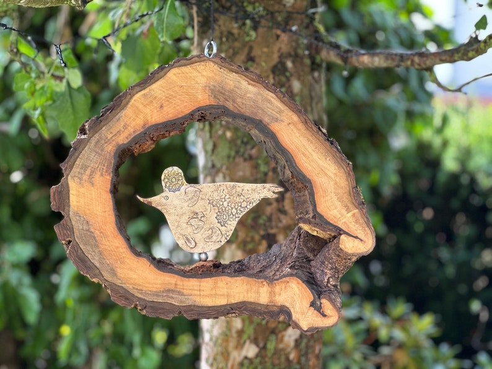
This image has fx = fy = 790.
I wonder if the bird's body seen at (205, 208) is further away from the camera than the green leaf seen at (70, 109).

nope

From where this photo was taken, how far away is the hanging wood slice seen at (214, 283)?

24.4 in

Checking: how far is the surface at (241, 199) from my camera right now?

25.0 in

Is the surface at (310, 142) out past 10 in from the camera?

yep

